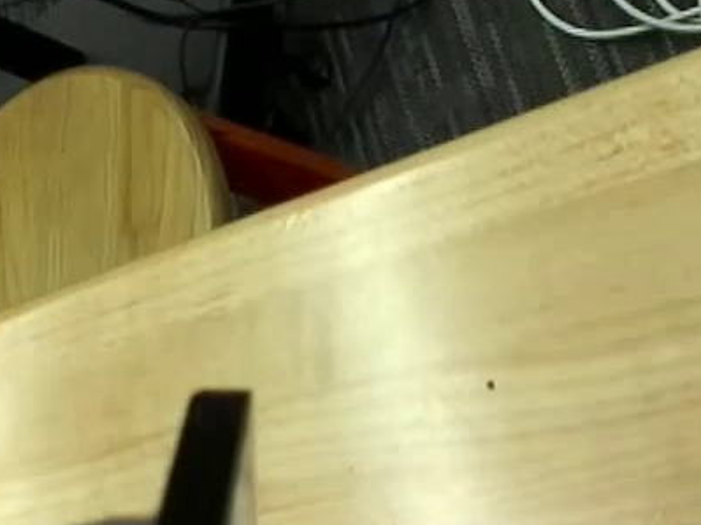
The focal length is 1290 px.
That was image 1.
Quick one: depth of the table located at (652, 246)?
25.9cm

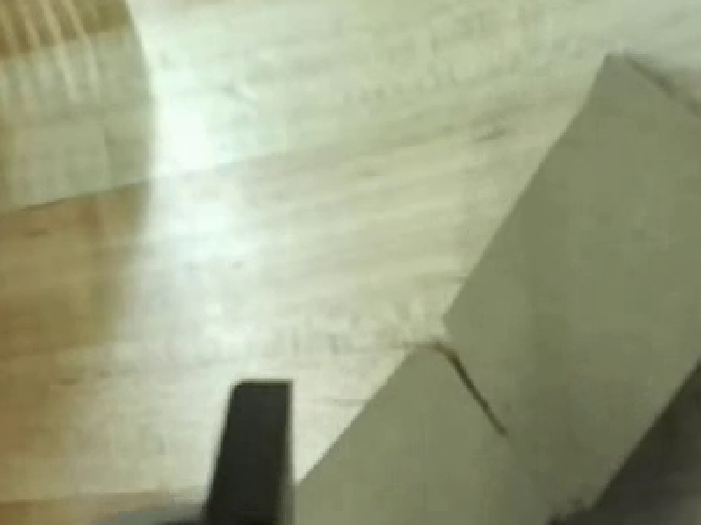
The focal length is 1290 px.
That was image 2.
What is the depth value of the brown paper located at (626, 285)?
17.5cm

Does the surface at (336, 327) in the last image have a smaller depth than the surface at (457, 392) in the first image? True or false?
true

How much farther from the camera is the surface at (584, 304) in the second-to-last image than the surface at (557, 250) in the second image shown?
8.6cm

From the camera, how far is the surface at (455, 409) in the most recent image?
18.6cm

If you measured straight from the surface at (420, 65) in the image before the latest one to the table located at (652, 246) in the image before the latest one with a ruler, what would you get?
128.5cm

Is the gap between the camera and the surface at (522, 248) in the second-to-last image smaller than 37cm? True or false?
true

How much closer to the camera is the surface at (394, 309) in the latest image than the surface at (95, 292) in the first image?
15.0cm

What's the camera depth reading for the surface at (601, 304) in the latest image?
17.7cm

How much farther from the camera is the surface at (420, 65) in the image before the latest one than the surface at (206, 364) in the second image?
129.8cm

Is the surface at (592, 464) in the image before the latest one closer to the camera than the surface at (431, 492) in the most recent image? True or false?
false

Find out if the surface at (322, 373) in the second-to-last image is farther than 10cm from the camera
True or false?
true

